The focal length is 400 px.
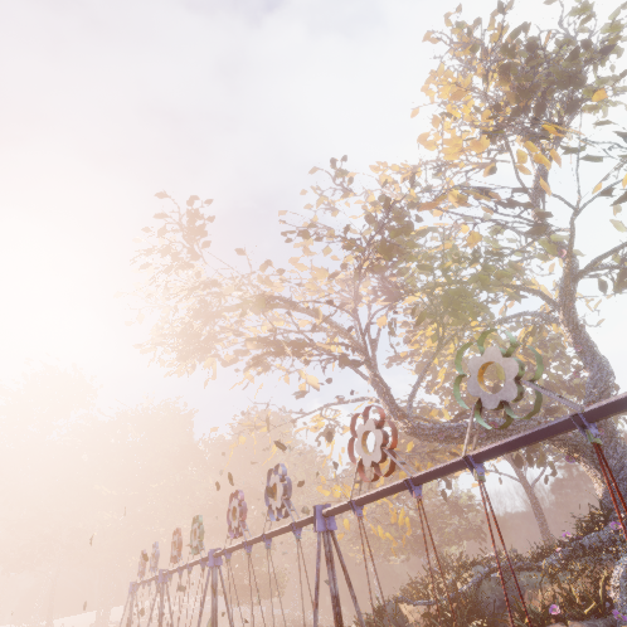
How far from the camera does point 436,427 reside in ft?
65.3

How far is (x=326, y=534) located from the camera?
7.37m

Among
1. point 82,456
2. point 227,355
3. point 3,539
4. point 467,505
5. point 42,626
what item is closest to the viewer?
point 227,355

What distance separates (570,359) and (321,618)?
59096mm

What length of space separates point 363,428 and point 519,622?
36.7 feet

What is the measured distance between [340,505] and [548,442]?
15508 mm

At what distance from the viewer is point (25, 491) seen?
58.7 meters

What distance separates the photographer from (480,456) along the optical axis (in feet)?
16.3

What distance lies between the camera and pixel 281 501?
8.81 metres

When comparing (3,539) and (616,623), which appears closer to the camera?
(616,623)

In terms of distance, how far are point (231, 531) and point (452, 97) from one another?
24.6 m

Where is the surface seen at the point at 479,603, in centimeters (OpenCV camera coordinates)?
(561, 990, 1458)

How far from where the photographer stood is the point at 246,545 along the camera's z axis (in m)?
9.87

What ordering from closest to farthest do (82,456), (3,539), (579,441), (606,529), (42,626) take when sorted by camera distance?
(606,529), (579,441), (3,539), (82,456), (42,626)

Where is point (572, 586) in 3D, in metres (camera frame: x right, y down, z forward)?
(8.03, 8.48, 13.44)

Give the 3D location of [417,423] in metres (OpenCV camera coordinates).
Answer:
(5.06, 5.40, 20.49)

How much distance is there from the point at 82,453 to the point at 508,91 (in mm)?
74033

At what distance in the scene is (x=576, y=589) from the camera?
13.2 meters

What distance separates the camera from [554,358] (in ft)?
135

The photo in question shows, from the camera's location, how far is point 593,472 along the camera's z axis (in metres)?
17.8

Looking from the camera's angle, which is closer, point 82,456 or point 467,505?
point 467,505

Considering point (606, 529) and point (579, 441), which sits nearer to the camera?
point (606, 529)

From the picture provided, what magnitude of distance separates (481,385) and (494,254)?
14.4m
